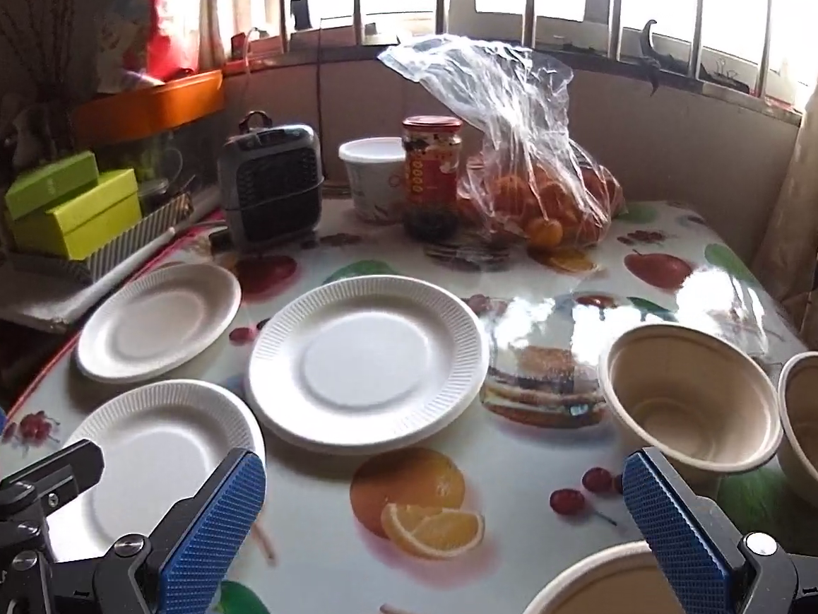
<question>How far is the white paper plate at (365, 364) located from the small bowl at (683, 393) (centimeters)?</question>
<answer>Around 23.3 cm.</answer>
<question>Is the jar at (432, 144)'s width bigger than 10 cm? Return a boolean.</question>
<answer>False</answer>
